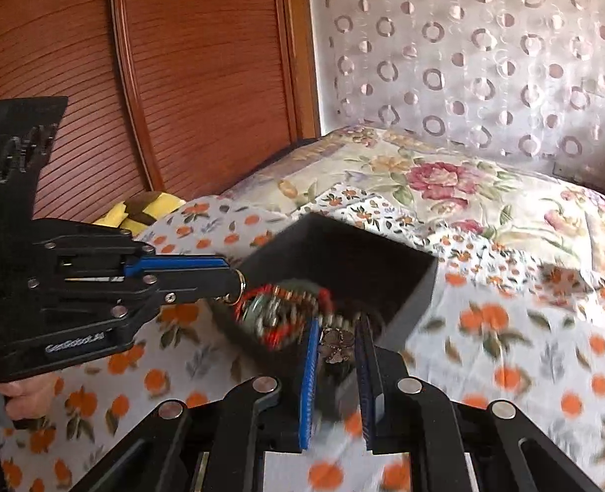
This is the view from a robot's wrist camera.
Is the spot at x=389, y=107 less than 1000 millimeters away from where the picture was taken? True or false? False
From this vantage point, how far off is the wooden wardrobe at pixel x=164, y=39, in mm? 718
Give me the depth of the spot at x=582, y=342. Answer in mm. 167
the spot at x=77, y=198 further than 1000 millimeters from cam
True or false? False
